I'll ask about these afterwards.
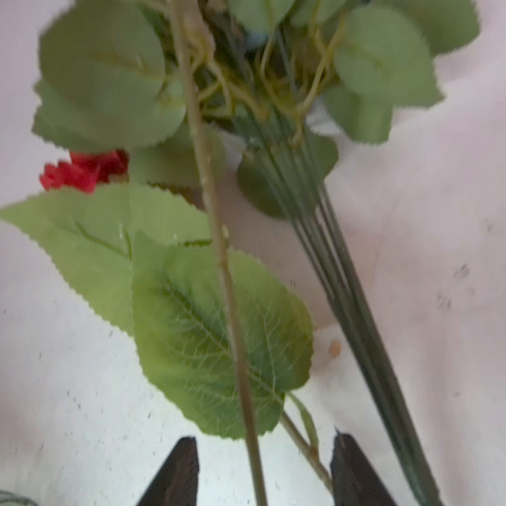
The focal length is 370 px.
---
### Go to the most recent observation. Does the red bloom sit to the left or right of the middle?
left

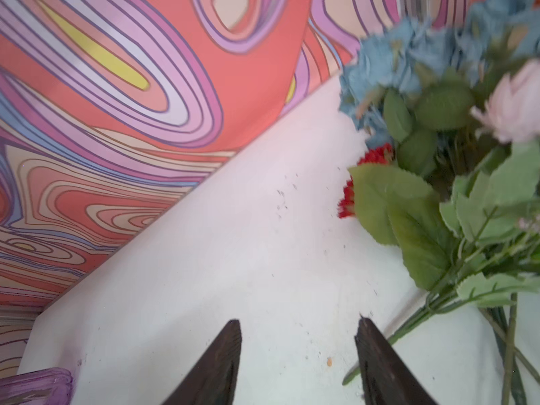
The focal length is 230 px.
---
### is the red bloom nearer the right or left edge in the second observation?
right

